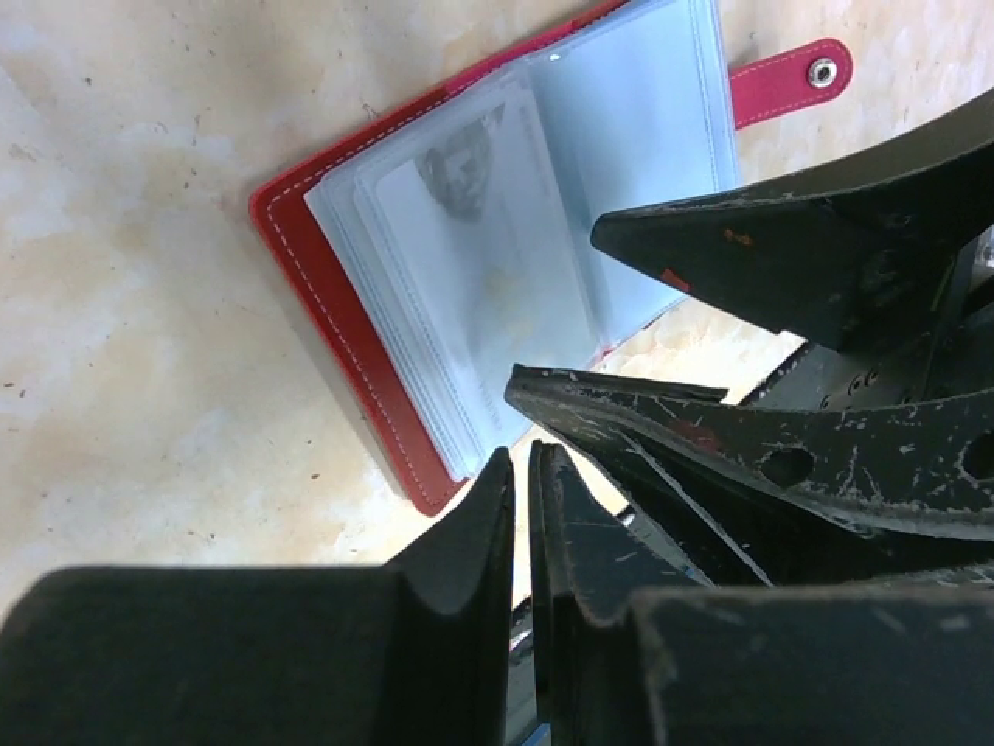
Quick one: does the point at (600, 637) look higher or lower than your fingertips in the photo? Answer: lower
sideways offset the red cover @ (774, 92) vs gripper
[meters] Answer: right 0.085 m
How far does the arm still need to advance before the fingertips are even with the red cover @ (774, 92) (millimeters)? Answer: approx. 145 mm
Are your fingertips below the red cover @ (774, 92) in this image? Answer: yes
